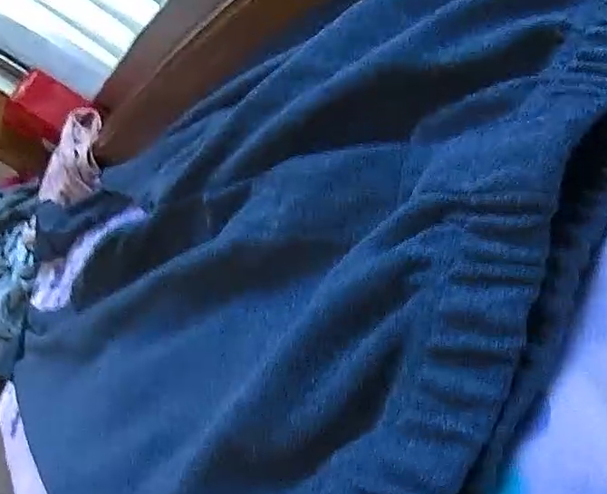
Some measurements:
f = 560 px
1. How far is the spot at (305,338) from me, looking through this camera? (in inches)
5.8in
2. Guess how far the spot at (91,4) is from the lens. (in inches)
33.0in
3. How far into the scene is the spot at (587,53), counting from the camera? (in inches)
5.8in
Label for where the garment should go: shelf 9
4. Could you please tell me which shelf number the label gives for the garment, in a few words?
Shelf 9
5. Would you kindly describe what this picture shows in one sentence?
A dark blue garment with a gathered elastic waistband is spread out in the foreground, with other fabrics, a red object and a bright striped area behind it.
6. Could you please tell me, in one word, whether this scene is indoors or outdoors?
Indoors
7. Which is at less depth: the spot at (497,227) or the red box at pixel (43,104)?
The spot at (497,227)
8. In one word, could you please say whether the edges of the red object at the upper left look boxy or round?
Boxy
